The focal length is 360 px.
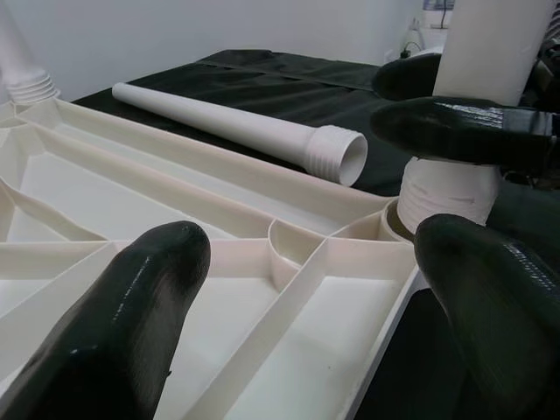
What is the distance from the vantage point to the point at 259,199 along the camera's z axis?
0.264m

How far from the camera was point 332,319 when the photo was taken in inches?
6.86

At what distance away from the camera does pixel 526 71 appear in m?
0.136

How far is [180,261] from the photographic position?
8.1 cm

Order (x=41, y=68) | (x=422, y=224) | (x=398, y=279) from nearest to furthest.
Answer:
(x=422, y=224) < (x=398, y=279) < (x=41, y=68)

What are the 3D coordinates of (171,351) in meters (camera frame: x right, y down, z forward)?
(-0.023, 0.030, 0.076)

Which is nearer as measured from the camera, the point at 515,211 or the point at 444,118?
the point at 444,118

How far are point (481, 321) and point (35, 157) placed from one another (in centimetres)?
40.6

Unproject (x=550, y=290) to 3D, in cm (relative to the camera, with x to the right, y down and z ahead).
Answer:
(4.8, 1.4, 6.1)

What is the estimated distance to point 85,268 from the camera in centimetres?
17.4

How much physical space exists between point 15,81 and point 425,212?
0.453 metres

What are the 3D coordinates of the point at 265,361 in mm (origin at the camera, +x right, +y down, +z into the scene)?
(-7, 69, 161)

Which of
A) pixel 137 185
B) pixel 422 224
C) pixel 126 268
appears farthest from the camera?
pixel 137 185

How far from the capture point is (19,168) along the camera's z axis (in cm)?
32.0

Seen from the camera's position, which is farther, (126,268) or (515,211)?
(515,211)

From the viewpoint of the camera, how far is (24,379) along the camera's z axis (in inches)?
2.21

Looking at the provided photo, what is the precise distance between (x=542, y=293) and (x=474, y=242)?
0.018 metres

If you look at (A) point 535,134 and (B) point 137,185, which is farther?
(B) point 137,185

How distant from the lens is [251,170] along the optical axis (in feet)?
0.874

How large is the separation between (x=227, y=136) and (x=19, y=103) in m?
0.258

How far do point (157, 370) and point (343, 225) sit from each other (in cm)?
17.9

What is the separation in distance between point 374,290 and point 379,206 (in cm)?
5.3

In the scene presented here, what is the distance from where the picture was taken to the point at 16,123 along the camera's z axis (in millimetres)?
372
